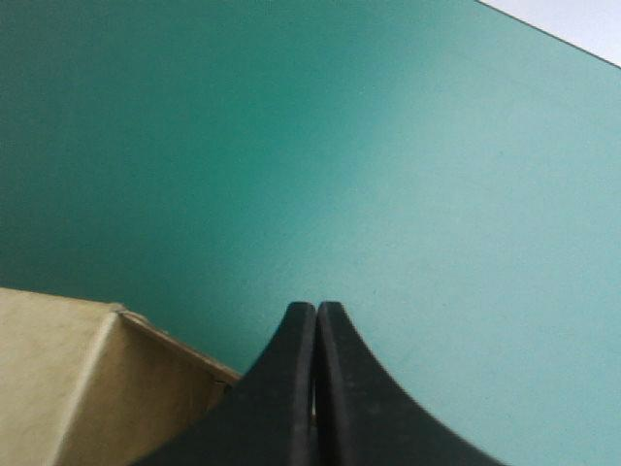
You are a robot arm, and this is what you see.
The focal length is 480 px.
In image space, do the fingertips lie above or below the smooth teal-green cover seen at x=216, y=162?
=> below
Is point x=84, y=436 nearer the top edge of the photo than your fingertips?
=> no
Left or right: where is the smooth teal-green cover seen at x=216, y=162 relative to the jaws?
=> left
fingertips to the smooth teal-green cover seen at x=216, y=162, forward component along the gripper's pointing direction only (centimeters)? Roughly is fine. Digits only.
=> 24
